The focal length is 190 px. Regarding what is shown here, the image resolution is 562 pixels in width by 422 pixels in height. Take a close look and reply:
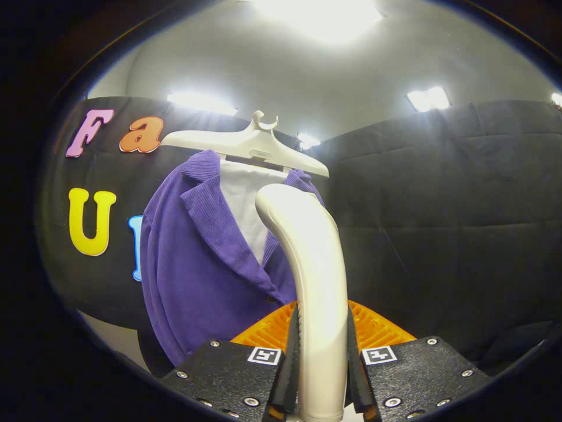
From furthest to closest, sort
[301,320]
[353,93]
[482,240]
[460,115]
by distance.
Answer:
[353,93] → [460,115] → [482,240] → [301,320]

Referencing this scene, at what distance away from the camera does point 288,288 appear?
31.5 centimetres

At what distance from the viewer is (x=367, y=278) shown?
2.312 feet

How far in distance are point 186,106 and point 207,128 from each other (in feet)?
0.715

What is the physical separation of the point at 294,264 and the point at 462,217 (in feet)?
2.176

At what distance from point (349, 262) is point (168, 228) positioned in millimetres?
765

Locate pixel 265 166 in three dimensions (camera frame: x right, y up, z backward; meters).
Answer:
(-0.033, 0.100, -0.372)

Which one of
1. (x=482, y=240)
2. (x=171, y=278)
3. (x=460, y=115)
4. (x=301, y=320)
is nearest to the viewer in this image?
(x=301, y=320)

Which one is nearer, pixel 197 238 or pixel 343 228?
pixel 197 238

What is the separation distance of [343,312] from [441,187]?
0.697m

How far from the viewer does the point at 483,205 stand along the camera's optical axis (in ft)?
1.190

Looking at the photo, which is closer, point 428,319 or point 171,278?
point 171,278

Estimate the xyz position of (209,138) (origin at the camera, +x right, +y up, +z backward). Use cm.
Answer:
(-14.5, 15.9, -33.1)

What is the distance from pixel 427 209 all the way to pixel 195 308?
753mm

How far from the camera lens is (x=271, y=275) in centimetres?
30.5

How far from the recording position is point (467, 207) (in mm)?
416

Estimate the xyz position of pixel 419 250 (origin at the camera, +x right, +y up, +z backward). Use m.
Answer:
(0.491, -0.164, -0.546)

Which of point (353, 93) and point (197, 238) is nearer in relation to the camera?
point (197, 238)

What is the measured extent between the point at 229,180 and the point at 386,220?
2.103ft

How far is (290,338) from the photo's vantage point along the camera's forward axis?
8.0 centimetres

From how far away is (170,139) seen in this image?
0.971 ft

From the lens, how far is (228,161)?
0.330 metres

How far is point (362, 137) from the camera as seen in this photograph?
89.2 centimetres
